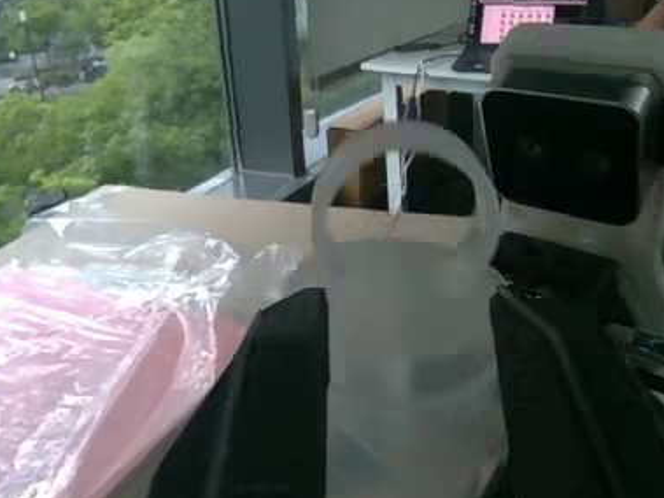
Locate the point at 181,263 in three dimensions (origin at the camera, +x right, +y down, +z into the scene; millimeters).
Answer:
(-122, 12, 571)

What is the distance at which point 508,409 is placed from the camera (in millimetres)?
102

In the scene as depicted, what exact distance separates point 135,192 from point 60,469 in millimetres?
410

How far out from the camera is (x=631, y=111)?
0.16 metres

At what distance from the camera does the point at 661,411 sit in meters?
0.07

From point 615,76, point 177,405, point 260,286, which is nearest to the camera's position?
point 615,76

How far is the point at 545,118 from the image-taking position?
0.18m

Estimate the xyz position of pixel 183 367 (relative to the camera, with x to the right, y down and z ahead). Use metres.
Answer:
(-0.101, 0.081, 0.475)

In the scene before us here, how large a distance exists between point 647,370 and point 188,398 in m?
0.32

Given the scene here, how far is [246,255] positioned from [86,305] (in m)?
0.15

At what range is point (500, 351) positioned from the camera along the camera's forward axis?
104 millimetres

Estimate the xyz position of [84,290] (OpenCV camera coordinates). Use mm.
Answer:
(-193, 33, 547)

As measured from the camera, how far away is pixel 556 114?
6.82 inches

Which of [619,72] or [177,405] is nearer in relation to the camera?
[619,72]

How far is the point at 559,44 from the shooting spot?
0.17 metres

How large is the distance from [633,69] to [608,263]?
0.06 m

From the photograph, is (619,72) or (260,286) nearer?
(619,72)

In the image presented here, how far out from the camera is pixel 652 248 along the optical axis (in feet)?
0.64

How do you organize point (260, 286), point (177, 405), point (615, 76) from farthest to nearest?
point (260, 286) → point (177, 405) → point (615, 76)

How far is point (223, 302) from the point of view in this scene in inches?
21.74

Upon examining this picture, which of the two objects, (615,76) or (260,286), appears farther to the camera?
(260,286)

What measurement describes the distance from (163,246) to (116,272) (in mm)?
45

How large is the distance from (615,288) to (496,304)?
0.339 feet
